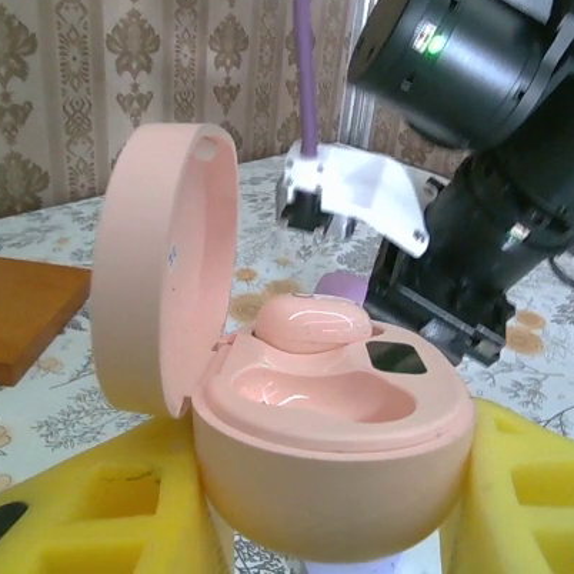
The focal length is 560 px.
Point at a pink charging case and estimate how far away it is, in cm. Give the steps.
Pixel: (333, 420)
Endpoints: (104, 203), (427, 534)
Size in the image = √((427 − 104)² + (534 − 203)²) = 462 px
Physical size ≈ 5.5 cm
Depth = focal length × physical size / size in the image = 560 × 5.5 / 462 = 6.7 cm
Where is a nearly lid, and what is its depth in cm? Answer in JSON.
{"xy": [166, 249], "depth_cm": 5.9}
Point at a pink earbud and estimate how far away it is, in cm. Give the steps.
Pixel: (304, 324)
Endpoints: (256, 324), (371, 324)
Size in the image = 371 − 256 = 115 px
Physical size ≈ 1.9 cm
Depth = focal length × physical size / size in the image = 560 × 1.9 / 115 = 9.3 cm
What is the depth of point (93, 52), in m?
0.57
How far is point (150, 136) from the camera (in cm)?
6.9
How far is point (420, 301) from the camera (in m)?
0.24
